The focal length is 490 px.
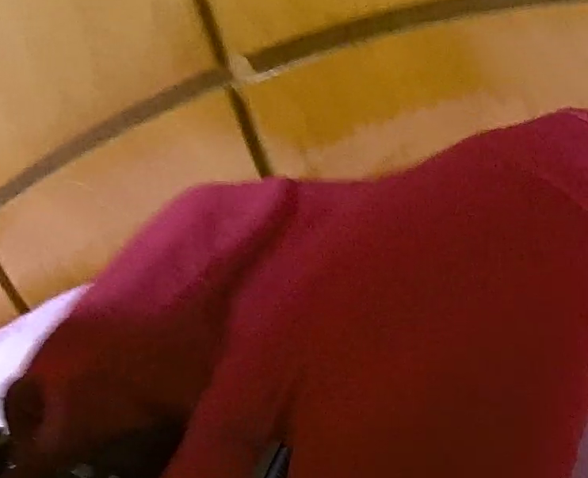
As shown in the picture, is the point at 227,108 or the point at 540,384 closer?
the point at 540,384

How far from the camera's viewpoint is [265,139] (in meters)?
0.398

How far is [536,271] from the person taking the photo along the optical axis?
0.361 ft

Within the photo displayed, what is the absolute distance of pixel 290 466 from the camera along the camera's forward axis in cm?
9.7

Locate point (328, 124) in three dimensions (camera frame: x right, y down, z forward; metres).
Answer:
(0.024, -0.091, 0.383)

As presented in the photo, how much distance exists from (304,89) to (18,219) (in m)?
0.343

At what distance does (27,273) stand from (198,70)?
1.043 ft

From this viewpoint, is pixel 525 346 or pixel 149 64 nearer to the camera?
pixel 525 346

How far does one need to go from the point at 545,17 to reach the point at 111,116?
361 millimetres

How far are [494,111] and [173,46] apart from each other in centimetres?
26.0

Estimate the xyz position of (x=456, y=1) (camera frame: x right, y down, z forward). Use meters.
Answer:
(0.106, -0.179, 0.317)

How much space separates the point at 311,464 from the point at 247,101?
1.093ft

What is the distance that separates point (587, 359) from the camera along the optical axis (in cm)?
9.9

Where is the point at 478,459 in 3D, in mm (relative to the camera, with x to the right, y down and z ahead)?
(36, 44, 85)

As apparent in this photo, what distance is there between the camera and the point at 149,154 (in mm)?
425

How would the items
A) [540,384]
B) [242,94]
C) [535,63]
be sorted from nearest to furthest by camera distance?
[540,384], [535,63], [242,94]

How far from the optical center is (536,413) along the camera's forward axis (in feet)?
0.293

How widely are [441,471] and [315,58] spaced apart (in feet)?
1.085

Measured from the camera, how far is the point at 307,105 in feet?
1.244

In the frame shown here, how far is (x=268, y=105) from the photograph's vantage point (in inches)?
15.13

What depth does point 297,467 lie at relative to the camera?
0.097 m

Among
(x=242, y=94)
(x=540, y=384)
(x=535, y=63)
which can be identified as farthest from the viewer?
(x=242, y=94)
